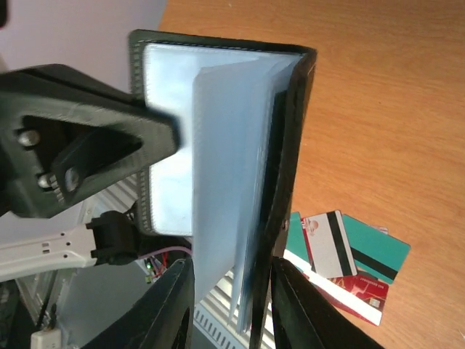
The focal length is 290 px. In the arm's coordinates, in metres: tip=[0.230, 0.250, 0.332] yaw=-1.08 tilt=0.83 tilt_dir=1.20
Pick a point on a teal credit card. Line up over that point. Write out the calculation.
Teal credit card: pixel (378, 252)
Where the gripper would land: (384, 230)
Error right in the image: about -0.008 m
Error up in the image: about -0.028 m
Image right, in the arm's axes = (cos(yaw), sin(yaw)) = (cos(-1.08), sin(-1.08)) = (0.471, -0.882)
Image up, in the arm's axes = (-sin(yaw), cos(yaw)) = (0.882, 0.471)
Move = error right * image right + error up * image up = -0.008 * (0.471, -0.882) + (-0.028) * (0.882, 0.471) = (-0.028, -0.006) m
Goal = tip + move = (0.230, 0.250) + (-0.028, -0.006) = (0.202, 0.244) m
Distance to move = sqrt((-0.028)^2 + (-0.006)^2) = 0.029 m
Lined up before moving (within 0.02 m)? 0.029 >= 0.02, so no
